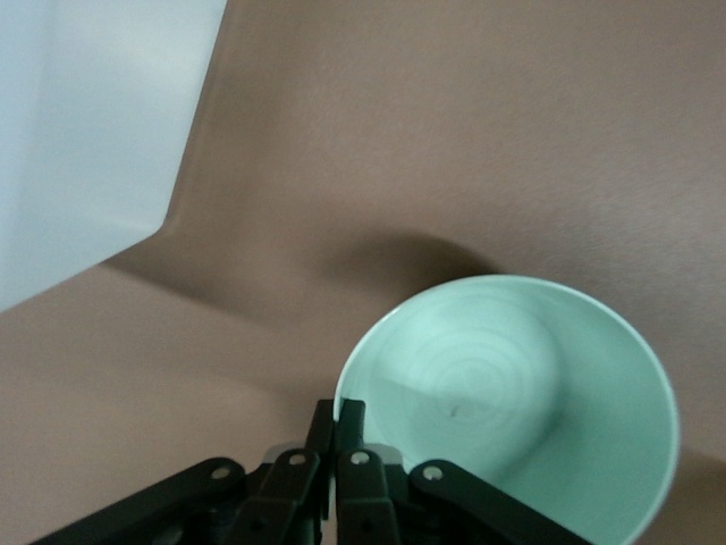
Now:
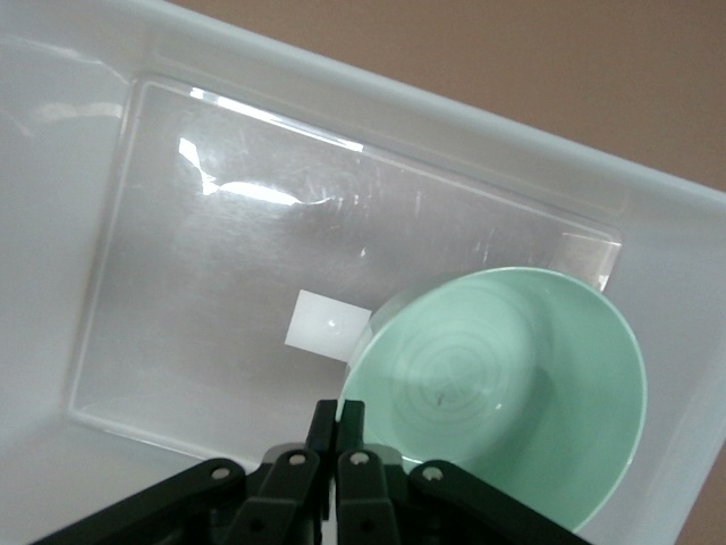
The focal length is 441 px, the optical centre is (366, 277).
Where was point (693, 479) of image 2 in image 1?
out of view
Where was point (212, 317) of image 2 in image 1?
out of view
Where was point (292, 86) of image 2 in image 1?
out of view
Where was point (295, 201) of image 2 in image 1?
out of view
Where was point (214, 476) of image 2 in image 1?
on the gripper
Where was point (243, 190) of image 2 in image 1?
out of view
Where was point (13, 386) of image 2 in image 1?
out of view
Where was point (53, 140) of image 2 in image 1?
out of view
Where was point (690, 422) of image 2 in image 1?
out of view
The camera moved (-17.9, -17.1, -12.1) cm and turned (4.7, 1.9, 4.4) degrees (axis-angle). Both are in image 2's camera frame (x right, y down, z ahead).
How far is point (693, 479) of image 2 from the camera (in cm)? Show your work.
Match in image 1: out of view, so can't triangulate
Estimated depth ≈ 18.3 cm
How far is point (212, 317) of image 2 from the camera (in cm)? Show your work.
Match in image 1: out of view, so can't triangulate
Estimated depth ≈ 26.6 cm
